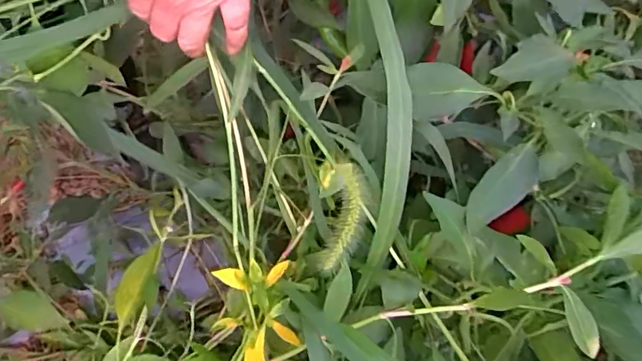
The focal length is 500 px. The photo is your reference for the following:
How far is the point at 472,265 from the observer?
33.6 cm

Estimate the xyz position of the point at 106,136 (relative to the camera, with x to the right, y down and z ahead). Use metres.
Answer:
(-0.189, -0.039, 0.429)

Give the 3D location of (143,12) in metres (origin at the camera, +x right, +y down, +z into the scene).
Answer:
(-0.125, -0.119, 0.344)

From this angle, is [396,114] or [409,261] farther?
[409,261]

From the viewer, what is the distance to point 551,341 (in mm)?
377

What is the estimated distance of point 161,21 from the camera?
336 mm

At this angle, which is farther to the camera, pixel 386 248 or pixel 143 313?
pixel 143 313

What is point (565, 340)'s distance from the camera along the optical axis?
14.41 inches

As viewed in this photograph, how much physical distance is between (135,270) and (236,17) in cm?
32.2

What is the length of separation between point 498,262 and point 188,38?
0.850 ft

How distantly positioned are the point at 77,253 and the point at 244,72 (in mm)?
455

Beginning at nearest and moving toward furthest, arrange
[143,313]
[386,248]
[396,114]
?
[396,114]
[386,248]
[143,313]

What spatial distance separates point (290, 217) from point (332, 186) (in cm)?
5.9

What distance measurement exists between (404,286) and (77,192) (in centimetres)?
62.6

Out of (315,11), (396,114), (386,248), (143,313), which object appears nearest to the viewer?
(396,114)

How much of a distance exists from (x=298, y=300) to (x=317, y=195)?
3.20 inches

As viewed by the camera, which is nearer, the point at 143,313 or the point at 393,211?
the point at 393,211

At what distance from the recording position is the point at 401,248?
0.37m

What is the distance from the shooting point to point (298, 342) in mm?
388

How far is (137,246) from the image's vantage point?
73.4 centimetres

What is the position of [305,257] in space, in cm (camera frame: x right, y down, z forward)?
(-1.3, 6.5, 42.2)

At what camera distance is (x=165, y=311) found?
0.53 metres

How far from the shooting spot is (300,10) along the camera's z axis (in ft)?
1.49
